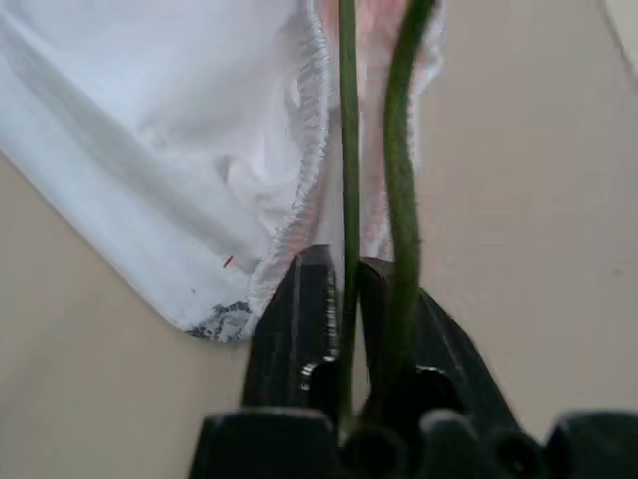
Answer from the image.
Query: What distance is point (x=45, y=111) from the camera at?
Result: 15.2 centimetres
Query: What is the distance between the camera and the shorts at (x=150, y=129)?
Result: 15.9 centimetres
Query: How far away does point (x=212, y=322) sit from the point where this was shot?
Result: 15.4 centimetres
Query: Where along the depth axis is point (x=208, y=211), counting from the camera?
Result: 16.2 centimetres
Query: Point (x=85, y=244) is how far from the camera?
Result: 14.9 centimetres
